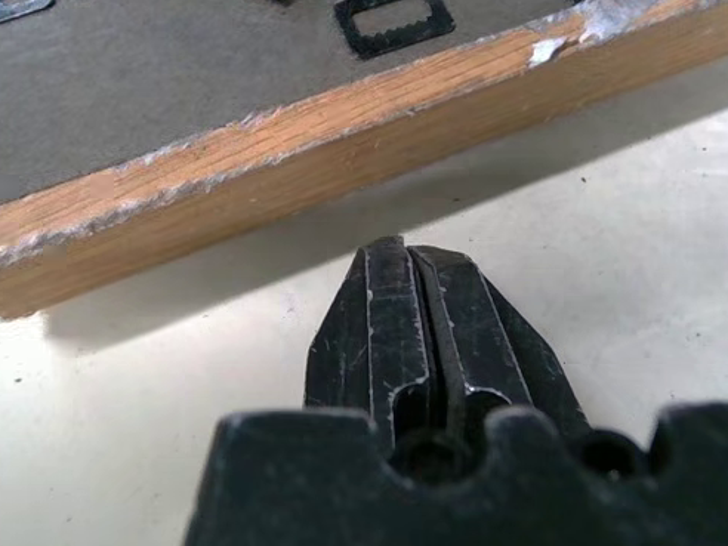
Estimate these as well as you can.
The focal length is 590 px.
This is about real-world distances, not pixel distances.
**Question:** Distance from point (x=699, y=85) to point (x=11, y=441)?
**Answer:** ~6.6 in.

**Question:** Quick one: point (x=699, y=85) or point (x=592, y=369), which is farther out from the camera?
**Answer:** Point (x=699, y=85).

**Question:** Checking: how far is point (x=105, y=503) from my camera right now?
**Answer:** ~4.2 in.

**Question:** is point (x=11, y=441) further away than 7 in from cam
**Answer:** No.

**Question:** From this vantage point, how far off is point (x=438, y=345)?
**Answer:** ~3.2 in.

